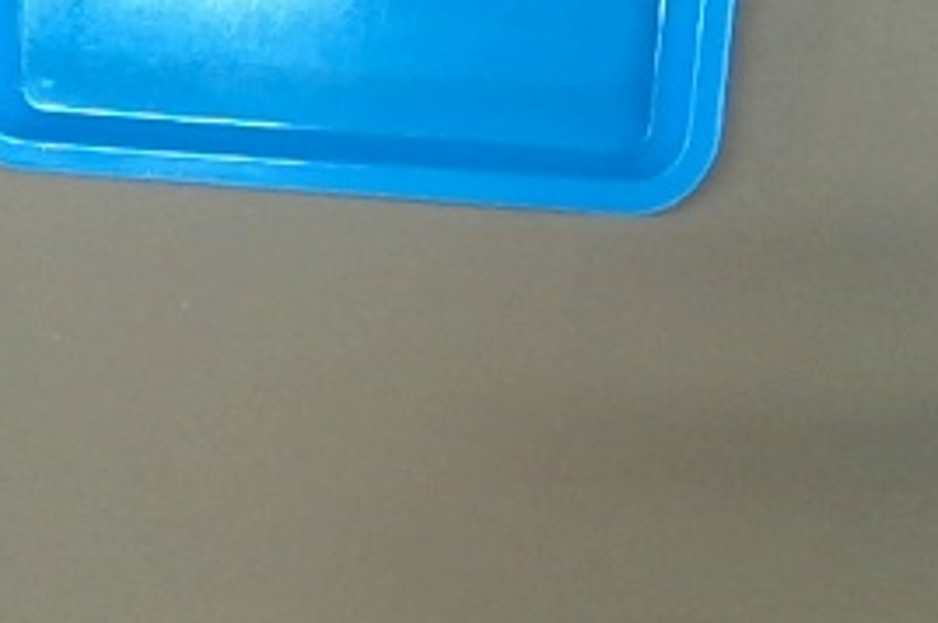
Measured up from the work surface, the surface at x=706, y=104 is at 2.7 cm.
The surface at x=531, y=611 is 0.0 cm above the work surface.
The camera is 60.9 cm above the work surface.
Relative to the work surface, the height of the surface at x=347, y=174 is 2.5 cm.
